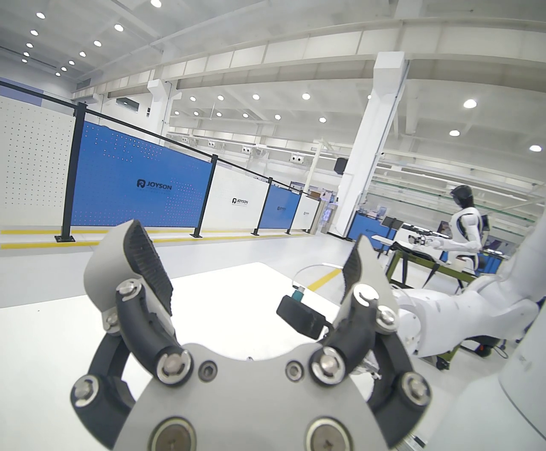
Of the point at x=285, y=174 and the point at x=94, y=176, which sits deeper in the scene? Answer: the point at x=285, y=174
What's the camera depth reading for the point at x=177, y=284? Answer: 0.60 meters
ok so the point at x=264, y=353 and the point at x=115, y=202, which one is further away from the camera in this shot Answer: the point at x=115, y=202
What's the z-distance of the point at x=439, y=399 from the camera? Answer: 1.22 meters
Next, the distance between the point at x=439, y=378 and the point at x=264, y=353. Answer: 1.90 meters
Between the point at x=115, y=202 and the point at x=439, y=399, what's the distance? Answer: 3.04 meters
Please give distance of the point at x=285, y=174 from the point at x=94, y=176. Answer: 5.73 meters
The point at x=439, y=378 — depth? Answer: 1.43 meters
